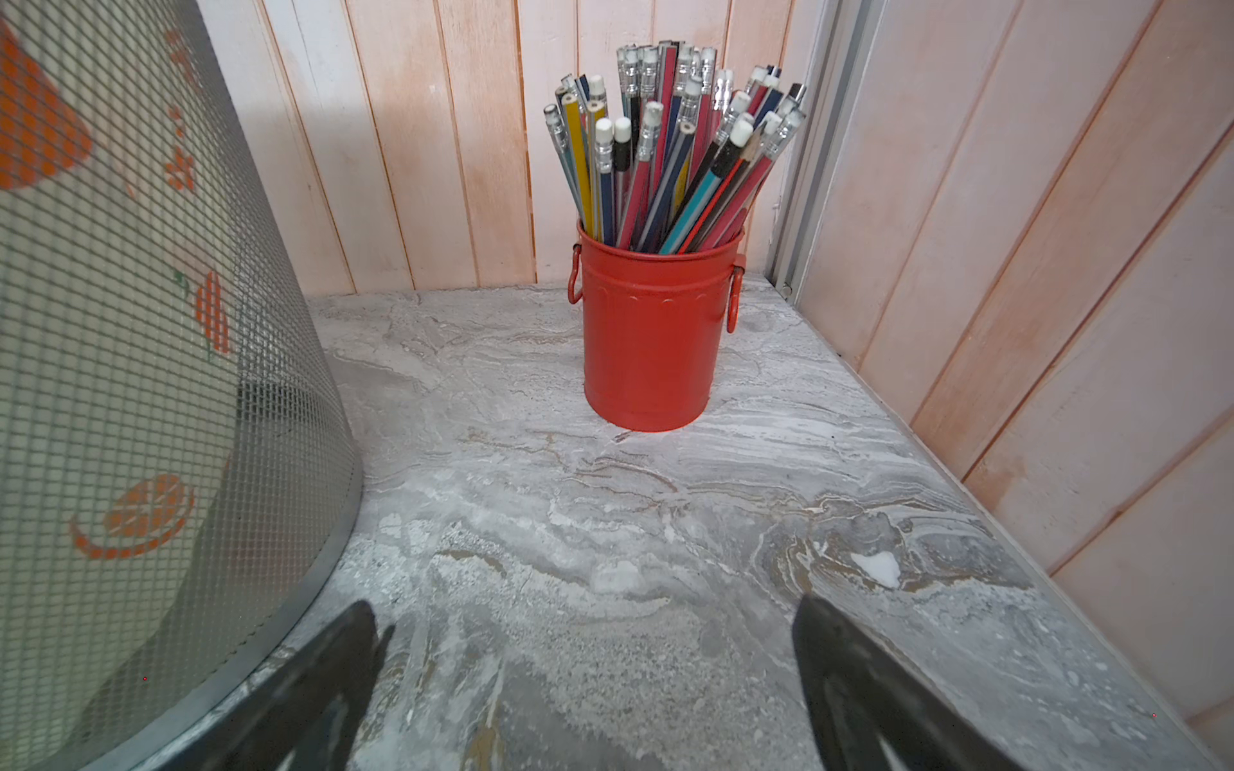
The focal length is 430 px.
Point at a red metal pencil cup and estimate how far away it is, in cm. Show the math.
Position in the image: (651, 340)
Edges: (583, 333), (722, 333)
Apparent span = 722 − 583 = 139 px
True span ≈ 8.7 cm
Depth = focal length × true span ÷ apparent span = 430 × 8.7 ÷ 139 = 26.9 cm
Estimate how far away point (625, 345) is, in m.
0.258
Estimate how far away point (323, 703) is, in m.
0.076
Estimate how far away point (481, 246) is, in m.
0.477
